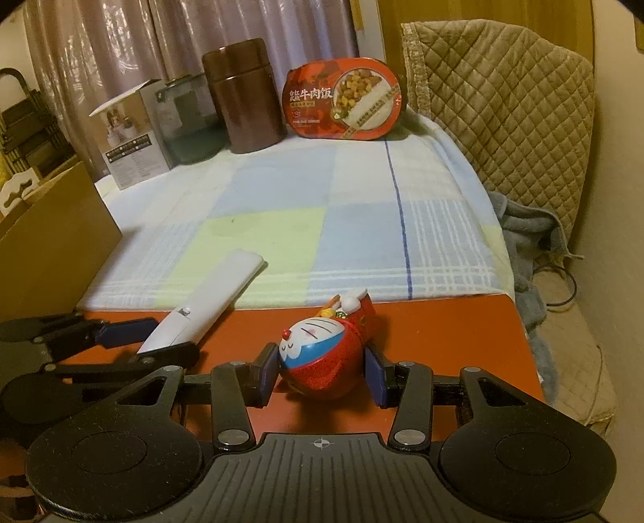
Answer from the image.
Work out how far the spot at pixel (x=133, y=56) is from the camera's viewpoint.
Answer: It's roughly 96.8 cm from the lens.
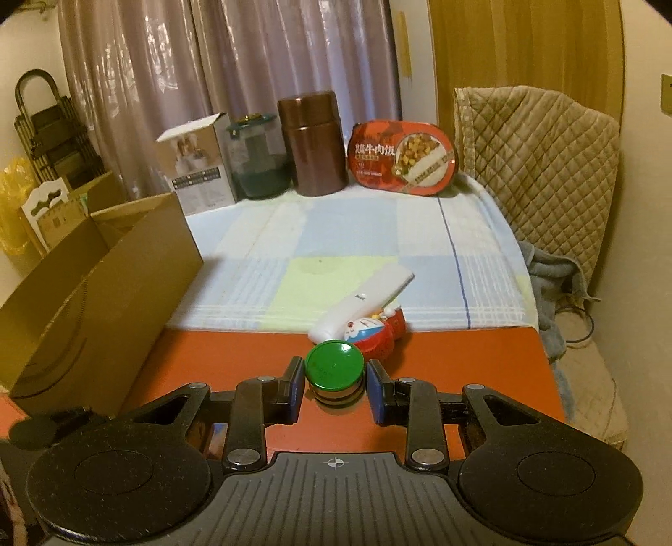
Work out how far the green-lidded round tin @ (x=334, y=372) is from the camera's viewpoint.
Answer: It's roughly 12.9 cm from the lens.
